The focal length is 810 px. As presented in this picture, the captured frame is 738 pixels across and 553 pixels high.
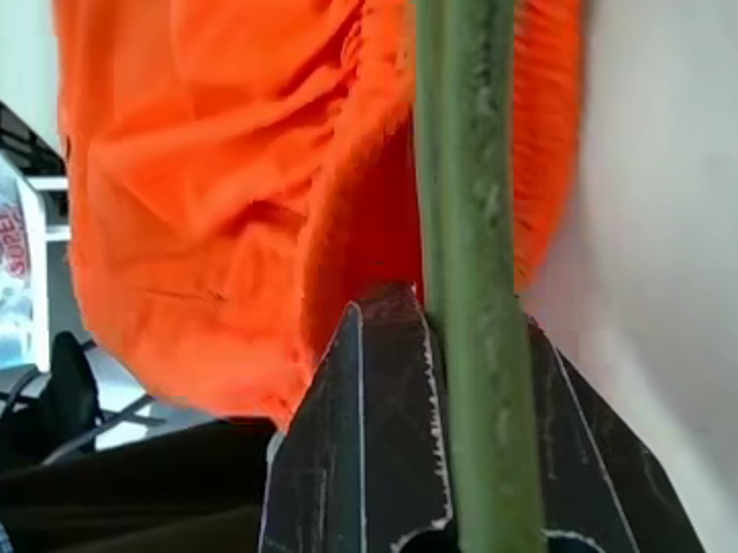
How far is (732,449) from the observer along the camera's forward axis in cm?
10.8

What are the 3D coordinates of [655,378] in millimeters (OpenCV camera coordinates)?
(42, 15, 117)

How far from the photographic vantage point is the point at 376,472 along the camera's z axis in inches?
2.41

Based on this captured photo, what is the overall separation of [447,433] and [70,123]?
0.263 meters

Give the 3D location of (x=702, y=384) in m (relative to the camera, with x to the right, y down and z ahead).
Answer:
(0.046, 0.015, 0.111)

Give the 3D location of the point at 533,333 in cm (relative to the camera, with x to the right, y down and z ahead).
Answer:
(1.5, 0.5, 7.6)

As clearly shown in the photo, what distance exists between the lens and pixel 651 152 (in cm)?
11.3

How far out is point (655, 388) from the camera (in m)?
0.117

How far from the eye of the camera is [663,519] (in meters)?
0.063

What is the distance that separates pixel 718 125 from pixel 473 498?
0.069 m

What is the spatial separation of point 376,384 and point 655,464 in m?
0.024

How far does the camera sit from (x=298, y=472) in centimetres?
6.4

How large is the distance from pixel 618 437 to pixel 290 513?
28 mm

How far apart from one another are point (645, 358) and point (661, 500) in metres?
0.057

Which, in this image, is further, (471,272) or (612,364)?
(612,364)

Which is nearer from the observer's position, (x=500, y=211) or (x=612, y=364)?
(x=500, y=211)

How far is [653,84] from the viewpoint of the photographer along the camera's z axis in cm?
11.2

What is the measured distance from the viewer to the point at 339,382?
0.069m

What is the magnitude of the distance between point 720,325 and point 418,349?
0.186 ft

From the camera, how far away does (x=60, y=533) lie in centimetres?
79.5
